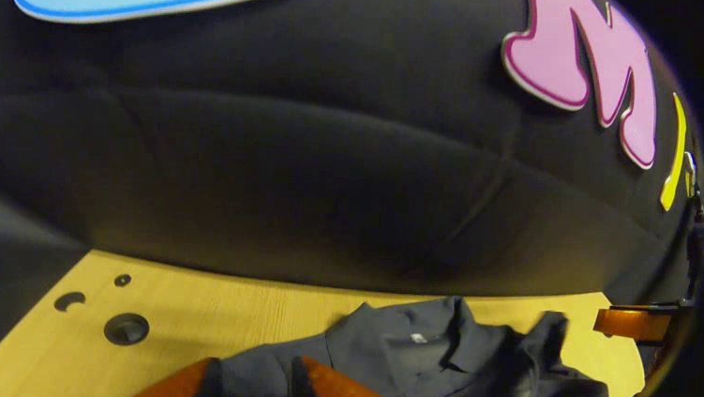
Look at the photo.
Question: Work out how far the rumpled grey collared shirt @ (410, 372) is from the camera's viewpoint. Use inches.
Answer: Estimated at 10.8in.

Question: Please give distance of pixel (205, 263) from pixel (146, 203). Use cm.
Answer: roughly 12.1cm

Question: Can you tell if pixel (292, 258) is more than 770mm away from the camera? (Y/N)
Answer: N

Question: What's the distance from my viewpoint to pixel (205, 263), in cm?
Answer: Depth: 32.8cm.

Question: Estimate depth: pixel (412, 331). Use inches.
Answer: 13.1in or so.

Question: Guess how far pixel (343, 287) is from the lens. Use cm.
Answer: 37.8cm from the camera.

